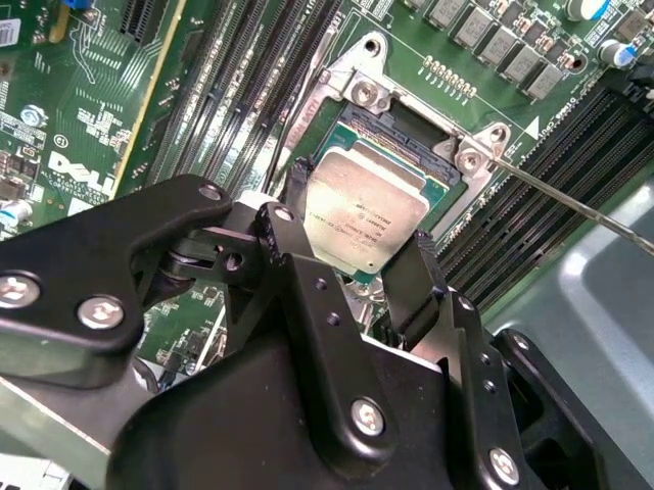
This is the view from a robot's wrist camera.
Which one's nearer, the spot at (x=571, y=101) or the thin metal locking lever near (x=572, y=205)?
the thin metal locking lever near (x=572, y=205)
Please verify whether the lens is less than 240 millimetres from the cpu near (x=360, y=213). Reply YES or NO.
YES
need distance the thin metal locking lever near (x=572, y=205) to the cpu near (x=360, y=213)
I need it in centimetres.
6.6 centimetres
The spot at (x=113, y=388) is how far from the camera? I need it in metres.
0.062 metres
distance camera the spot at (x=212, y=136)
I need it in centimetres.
14.8 centimetres
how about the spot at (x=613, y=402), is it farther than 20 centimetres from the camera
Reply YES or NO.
NO
